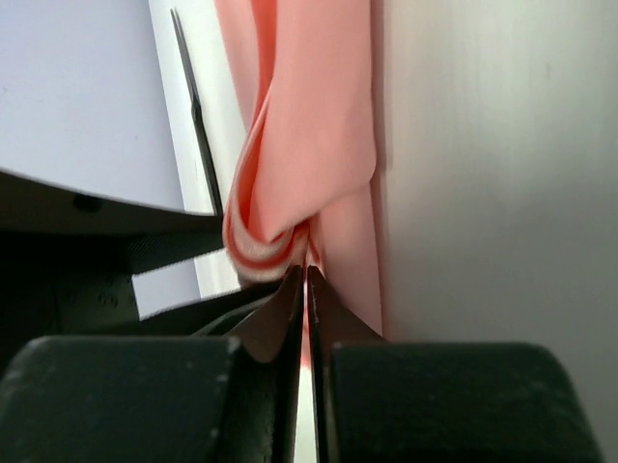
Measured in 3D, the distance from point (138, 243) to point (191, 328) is 3.7 centimeters.
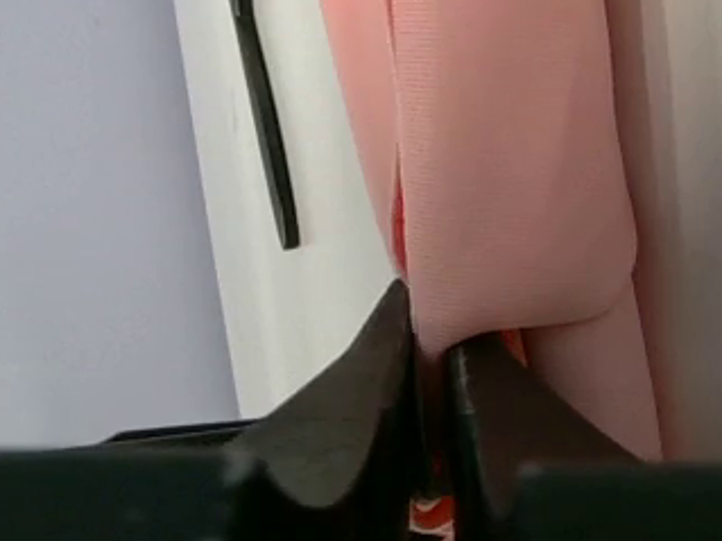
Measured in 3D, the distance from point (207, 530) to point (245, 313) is 51.4 centimeters.
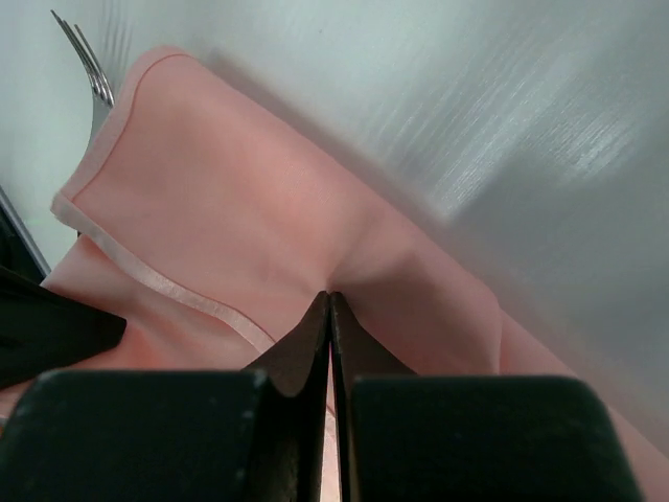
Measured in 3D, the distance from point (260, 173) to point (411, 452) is 13.5 centimeters.
